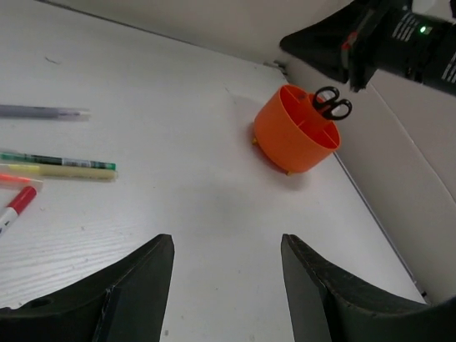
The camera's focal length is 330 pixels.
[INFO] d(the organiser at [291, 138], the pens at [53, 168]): 35.3 centimetres
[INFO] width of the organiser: 11.4 centimetres
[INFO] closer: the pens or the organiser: the pens
